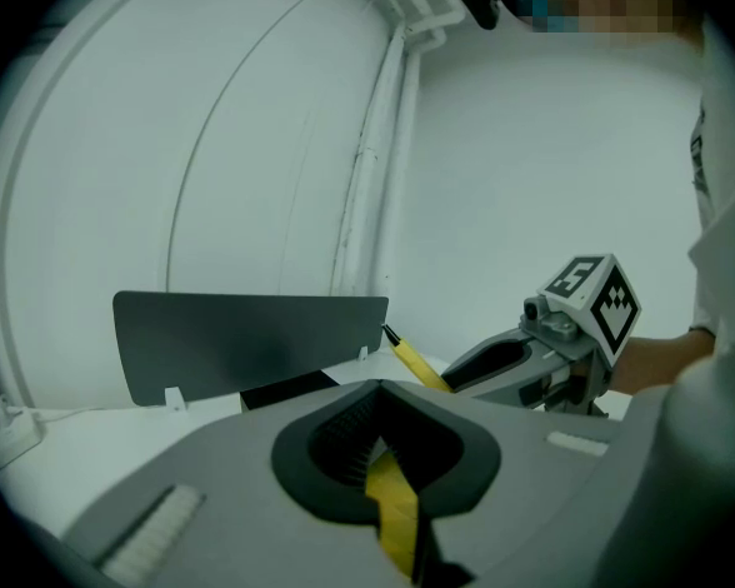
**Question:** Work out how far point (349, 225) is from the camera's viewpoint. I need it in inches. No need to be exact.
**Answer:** Approximately 25 inches.

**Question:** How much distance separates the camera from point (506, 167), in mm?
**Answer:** Approximately 644 millimeters.

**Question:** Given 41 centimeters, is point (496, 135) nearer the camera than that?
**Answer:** No.

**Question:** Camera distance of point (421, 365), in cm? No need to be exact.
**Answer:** Approximately 15 centimeters.

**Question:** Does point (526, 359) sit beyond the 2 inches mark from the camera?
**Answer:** Yes.

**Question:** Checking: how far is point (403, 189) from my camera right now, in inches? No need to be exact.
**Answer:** Approximately 31 inches.

